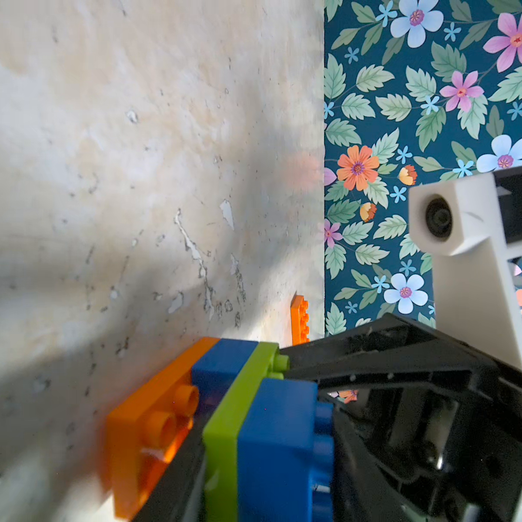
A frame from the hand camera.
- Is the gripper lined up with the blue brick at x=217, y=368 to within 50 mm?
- yes
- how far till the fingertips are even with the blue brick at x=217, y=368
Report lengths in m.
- 0.019 m
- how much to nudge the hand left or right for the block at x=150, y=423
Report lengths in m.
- left: 0.038 m
